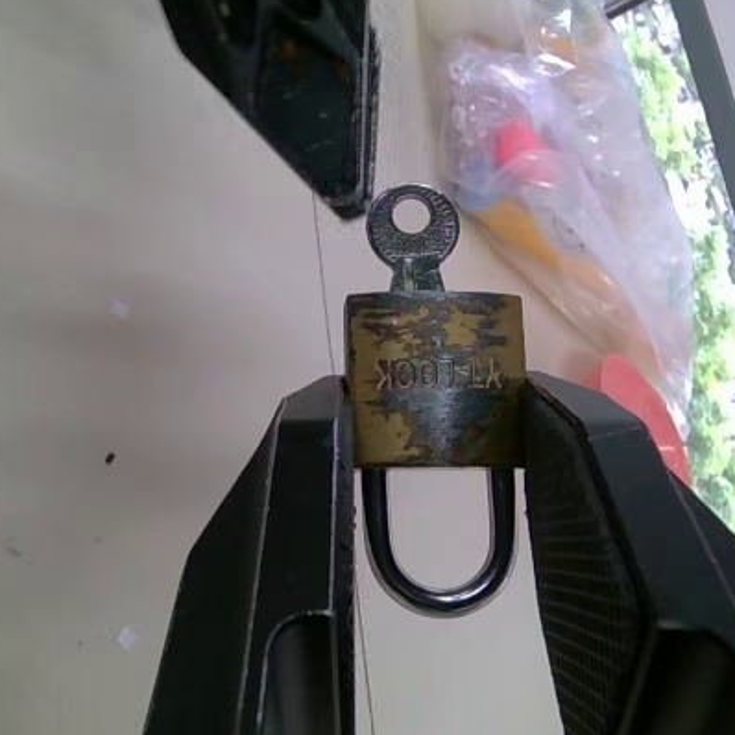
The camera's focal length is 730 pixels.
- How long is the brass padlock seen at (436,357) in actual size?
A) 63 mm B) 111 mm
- A)
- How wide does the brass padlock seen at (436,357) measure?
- 22 mm
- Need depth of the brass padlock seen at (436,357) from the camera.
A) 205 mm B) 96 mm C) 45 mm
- B)
